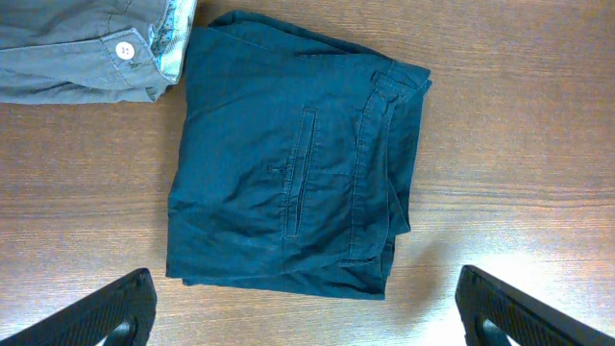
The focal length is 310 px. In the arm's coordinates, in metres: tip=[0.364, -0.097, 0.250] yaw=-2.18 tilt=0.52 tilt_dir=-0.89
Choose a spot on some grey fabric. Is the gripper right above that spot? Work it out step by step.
Grey fabric: pixel (62, 67)
Spot straight below the gripper: (272, 215)
Error right in the picture ≈ -0.188 m
Error up in the picture ≈ 0.133 m
Picture right, in the arm's axes = (cos(yaw), sin(yaw)) = (cos(-2.18), sin(-2.18)) = (-0.572, -0.820)
Picture up, in the arm's axes = (-sin(yaw), cos(yaw)) = (0.820, -0.572)
Move = error right · picture right + error up · picture up = -0.188 · (-0.572, -0.820) + 0.133 · (0.820, -0.572) = (0.217, 0.078) m
Goal = tip + move = (0.364, -0.097) + (0.217, 0.078) = (0.581, -0.019) m
Length of the move = √(0.217² + 0.078²) = 0.231 m
Lined up (within 0.02 m)? 0.231 ≥ 0.02, so no
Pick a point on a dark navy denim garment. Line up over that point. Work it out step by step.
Dark navy denim garment: pixel (289, 196)
Spot straight below the gripper: (272, 215)
Error right in the picture ≈ 0.018 m
Error up in the picture ≈ 0.019 m
Picture right, in the arm's axes = (cos(yaw), sin(yaw)) = (cos(-2.18), sin(-2.18)) = (-0.572, -0.820)
Picture up, in the arm's axes = (-sin(yaw), cos(yaw)) = (0.820, -0.572)
Move = error right · picture right + error up · picture up = 0.018 · (-0.572, -0.820) + 0.019 · (0.820, -0.572) = (0.005, -0.026) m
Goal = tip + move = (0.364, -0.097) + (0.005, -0.026) = (0.369, -0.123) m
Length of the move = √(0.005² + (-0.026)²) = 0.026 m
Lined up to begin with (within 0.02 m)? 0.026 ≥ 0.02, so no
